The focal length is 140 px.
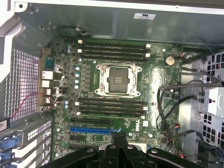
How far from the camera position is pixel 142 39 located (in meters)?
0.31

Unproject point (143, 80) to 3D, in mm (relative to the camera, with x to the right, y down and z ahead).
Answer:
(73, -11, 317)

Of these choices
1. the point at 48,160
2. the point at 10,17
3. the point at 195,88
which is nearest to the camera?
the point at 10,17

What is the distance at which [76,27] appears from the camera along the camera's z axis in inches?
10.43

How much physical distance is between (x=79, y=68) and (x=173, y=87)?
21.3 cm

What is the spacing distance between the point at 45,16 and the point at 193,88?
1.119 ft

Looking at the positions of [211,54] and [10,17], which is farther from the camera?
[211,54]

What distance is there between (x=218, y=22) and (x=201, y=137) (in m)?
0.25

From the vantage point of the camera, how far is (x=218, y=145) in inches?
10.92

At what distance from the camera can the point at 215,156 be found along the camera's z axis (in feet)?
0.78

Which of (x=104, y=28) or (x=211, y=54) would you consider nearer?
(x=104, y=28)

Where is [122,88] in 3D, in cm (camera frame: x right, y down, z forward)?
(2.3, 0.5, 31.5)

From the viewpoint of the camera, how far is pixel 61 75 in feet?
1.04

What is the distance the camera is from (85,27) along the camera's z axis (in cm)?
26.3

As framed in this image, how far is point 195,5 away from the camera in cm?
16.7

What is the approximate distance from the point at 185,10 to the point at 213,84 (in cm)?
15.0

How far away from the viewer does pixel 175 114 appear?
1.044ft

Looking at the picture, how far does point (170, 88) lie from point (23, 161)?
0.31 meters

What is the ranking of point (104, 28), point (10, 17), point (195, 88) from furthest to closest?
point (195, 88) → point (104, 28) → point (10, 17)

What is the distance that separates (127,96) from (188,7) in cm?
20.0

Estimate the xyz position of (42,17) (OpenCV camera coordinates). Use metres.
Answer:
(-0.112, -0.111, 0.221)

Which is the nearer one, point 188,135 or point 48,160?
point 48,160

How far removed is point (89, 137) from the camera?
319 millimetres
